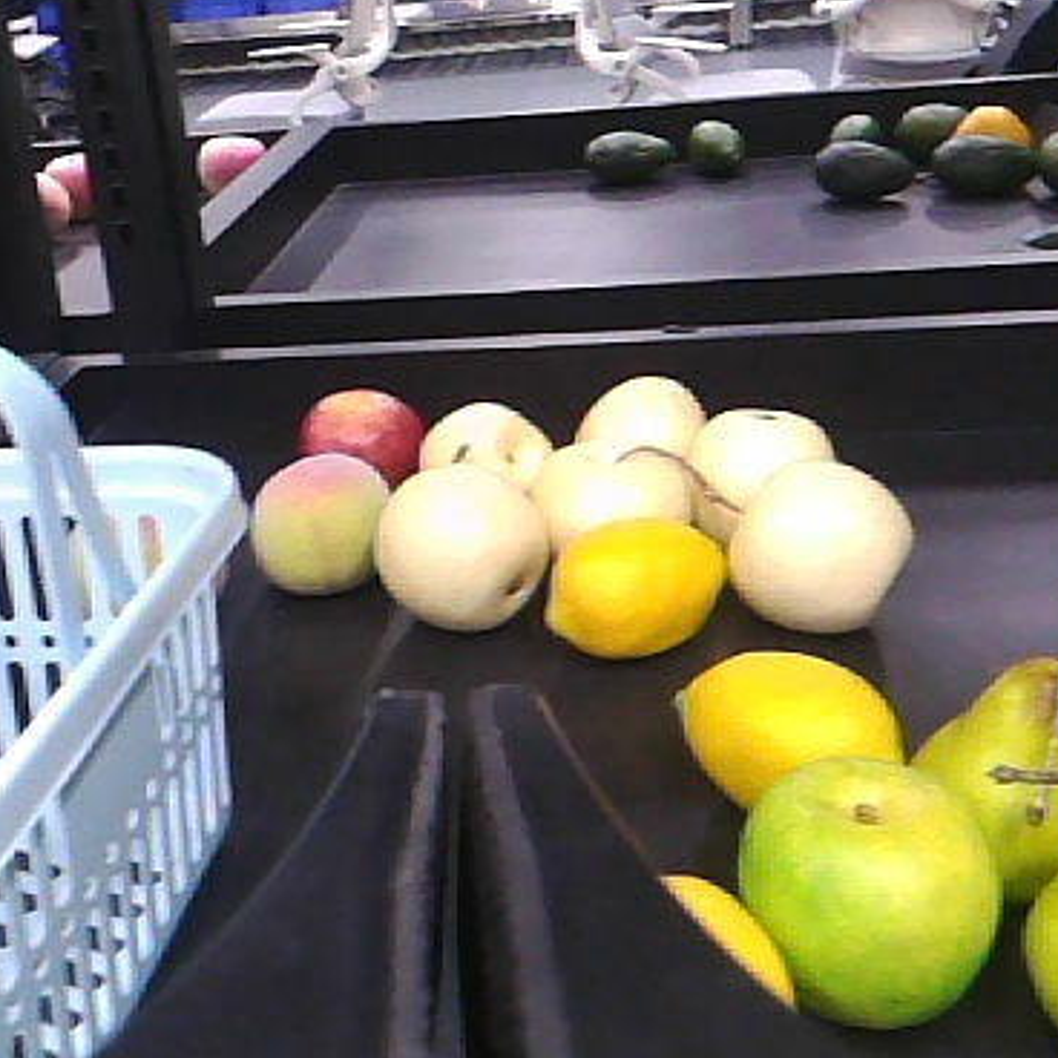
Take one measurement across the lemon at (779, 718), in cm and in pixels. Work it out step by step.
True span: about 7.5 cm
Opposite edges: (688, 746), (875, 690)
Span in pixels = sqrt((875 - 688)^2 + (746 - 690)^2) = 195 px
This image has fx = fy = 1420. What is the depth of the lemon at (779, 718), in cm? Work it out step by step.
Depth = focal length * true span / span in pixels = 1420 * 7.5 / 195 = 54.6 cm
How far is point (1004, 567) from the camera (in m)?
0.725
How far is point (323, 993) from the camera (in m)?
0.073
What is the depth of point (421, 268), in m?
1.331
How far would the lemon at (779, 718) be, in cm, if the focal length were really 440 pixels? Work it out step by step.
Depth = focal length * true span / span in pixels = 440 * 7.5 / 195 = 16.9 cm
